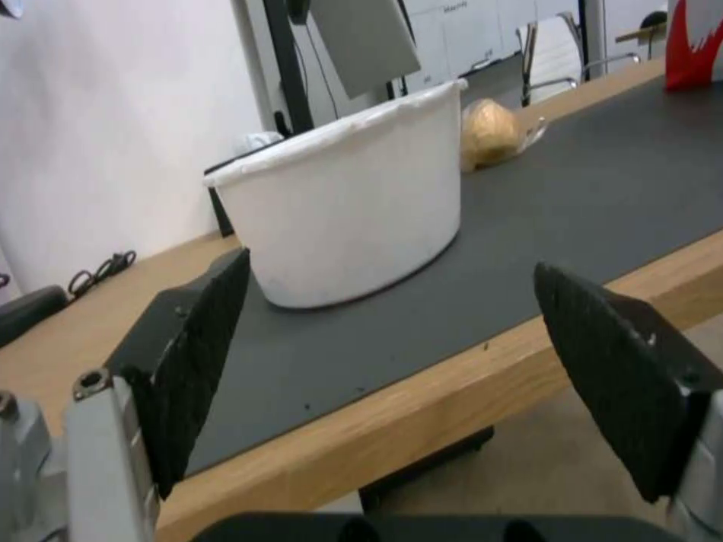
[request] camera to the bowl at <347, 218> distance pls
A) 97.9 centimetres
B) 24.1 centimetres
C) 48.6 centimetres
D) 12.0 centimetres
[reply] B) 24.1 centimetres
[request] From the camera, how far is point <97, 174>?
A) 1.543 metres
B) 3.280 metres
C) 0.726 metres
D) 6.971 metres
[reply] C) 0.726 metres
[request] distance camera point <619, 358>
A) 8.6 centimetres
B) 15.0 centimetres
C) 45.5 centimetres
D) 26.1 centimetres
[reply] A) 8.6 centimetres
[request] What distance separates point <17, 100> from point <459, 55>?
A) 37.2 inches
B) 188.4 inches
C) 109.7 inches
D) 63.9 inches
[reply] C) 109.7 inches
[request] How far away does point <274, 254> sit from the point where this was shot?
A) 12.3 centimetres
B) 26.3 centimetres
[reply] B) 26.3 centimetres
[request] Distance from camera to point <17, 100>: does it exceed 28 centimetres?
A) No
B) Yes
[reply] B) Yes
